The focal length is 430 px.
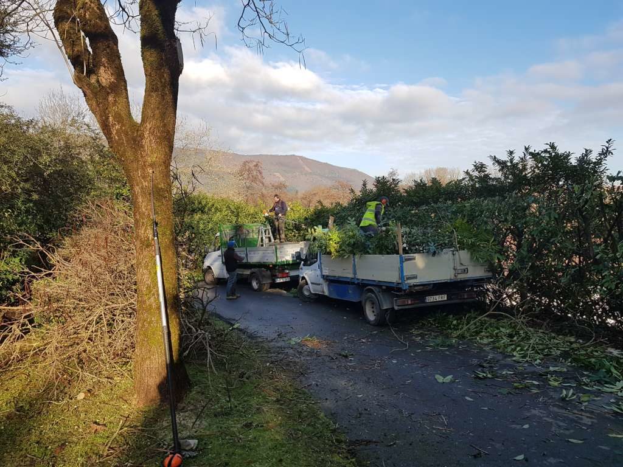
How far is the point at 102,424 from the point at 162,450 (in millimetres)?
924

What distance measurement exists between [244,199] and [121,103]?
32488 millimetres

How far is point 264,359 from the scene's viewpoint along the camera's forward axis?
6660 mm

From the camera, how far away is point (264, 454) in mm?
3473

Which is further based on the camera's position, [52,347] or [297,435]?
[52,347]

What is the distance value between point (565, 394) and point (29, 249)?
7.62 metres

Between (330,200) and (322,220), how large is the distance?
19.6 meters

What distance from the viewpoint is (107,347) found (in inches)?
205

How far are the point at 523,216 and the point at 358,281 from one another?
3.44 meters

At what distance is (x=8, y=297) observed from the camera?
6844mm

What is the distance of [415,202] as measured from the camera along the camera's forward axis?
15.9 metres

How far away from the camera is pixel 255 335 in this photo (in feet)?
27.4

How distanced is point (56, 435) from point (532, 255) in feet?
23.4

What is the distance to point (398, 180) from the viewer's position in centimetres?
1725

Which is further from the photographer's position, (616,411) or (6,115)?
(6,115)

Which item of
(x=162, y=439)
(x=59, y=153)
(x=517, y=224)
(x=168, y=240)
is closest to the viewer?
(x=162, y=439)

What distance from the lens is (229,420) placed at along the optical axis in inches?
161

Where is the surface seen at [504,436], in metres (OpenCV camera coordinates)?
(1.78, 1.87, 3.97)

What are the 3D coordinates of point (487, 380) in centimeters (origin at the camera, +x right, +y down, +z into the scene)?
(222, 186, 544)

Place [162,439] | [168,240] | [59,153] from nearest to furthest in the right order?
[162,439] → [168,240] → [59,153]

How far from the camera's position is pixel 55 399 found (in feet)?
15.1

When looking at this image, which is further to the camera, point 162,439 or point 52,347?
point 52,347

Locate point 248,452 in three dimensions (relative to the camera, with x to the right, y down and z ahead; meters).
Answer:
(-0.51, 1.78, 3.50)
